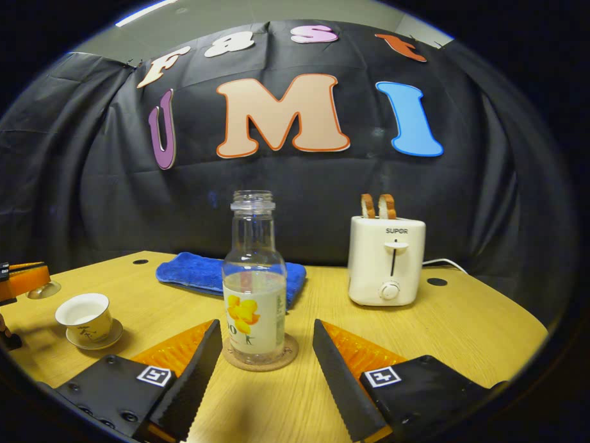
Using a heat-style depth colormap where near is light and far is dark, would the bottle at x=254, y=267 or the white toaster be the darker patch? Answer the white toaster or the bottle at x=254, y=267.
The white toaster.

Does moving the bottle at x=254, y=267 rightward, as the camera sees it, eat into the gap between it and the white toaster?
Yes.

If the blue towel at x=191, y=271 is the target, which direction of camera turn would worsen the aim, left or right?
Right.

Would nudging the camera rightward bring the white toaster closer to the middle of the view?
Yes.

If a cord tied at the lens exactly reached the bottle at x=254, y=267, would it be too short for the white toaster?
Yes.

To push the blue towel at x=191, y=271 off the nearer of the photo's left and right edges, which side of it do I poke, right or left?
Right.

